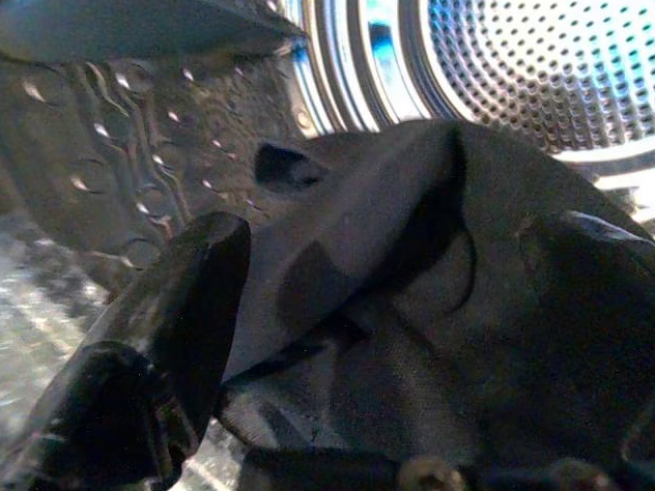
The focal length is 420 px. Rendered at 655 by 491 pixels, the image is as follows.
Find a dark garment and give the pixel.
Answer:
(408, 224)

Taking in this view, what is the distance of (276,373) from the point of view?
12.4cm

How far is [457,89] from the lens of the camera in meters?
0.452

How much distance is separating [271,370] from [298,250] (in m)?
0.038

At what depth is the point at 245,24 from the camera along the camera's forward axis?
32.9 centimetres

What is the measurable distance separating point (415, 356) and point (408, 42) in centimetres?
42.1

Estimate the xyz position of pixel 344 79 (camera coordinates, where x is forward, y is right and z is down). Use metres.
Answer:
(0.463, 0.019, -0.187)

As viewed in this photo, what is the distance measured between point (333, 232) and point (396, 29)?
40.9cm

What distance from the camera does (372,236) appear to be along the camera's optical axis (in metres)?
0.125

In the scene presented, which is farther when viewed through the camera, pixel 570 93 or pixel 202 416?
pixel 570 93

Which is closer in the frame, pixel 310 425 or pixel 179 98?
pixel 310 425

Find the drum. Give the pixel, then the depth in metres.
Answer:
(535, 69), 0.414 metres

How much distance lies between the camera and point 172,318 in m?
0.064

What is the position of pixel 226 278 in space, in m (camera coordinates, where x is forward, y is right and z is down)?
(0.077, -0.019, 0.006)

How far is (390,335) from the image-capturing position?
0.128 metres

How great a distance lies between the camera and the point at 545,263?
0.302 feet

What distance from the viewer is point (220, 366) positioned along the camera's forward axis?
7.1 cm

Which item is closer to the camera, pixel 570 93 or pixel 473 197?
pixel 473 197

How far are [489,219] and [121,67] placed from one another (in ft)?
0.771
